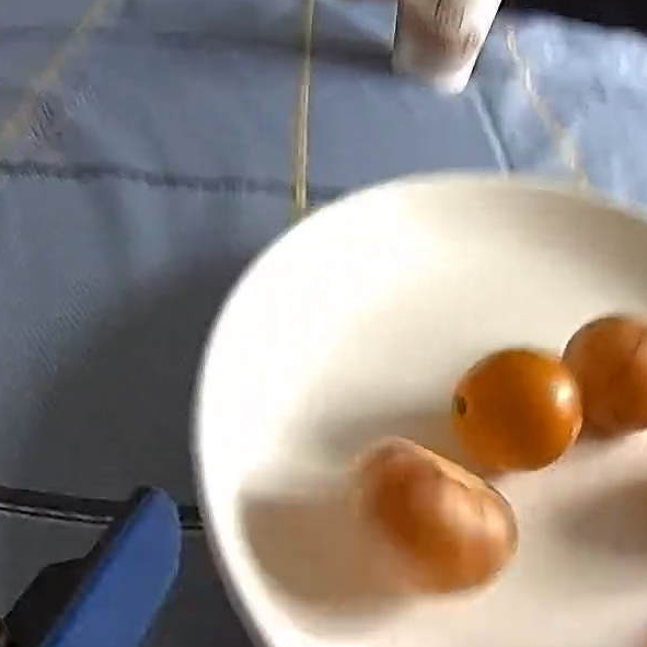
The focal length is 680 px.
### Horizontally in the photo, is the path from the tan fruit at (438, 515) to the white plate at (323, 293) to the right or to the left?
Left

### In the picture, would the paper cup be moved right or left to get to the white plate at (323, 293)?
Left

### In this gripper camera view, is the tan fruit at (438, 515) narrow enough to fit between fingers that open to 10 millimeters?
No

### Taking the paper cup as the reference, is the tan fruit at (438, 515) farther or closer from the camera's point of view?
Closer

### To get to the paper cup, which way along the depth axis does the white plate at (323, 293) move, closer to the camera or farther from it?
Farther

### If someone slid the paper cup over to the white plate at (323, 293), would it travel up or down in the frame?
Down

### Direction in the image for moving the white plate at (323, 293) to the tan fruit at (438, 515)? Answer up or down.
Down

